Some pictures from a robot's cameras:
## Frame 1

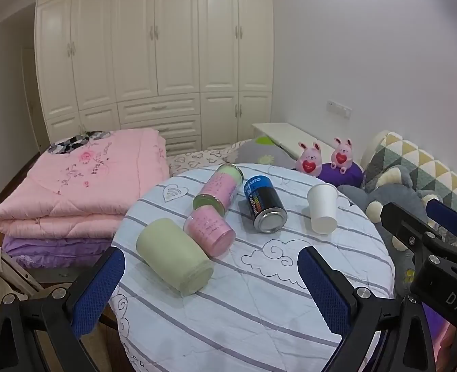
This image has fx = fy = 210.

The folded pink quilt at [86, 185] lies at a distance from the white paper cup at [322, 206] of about 899 mm.
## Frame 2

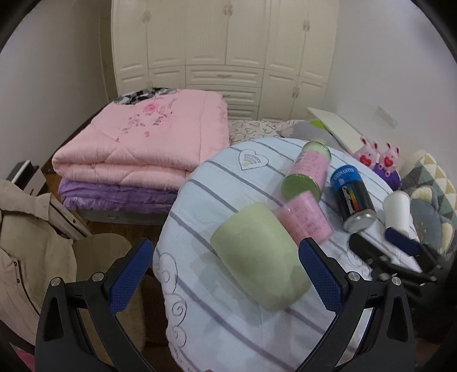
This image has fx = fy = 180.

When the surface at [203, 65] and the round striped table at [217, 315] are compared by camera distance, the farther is the surface at [203, 65].
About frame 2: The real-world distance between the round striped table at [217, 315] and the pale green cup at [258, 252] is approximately 88 mm.
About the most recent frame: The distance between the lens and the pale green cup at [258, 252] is 151 mm.
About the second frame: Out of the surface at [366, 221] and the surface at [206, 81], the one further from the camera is the surface at [206, 81].
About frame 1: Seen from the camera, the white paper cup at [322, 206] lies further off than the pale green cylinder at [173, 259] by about 117 mm.
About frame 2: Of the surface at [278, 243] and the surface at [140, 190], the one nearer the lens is the surface at [278, 243].
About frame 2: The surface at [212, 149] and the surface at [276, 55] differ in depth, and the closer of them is the surface at [212, 149].
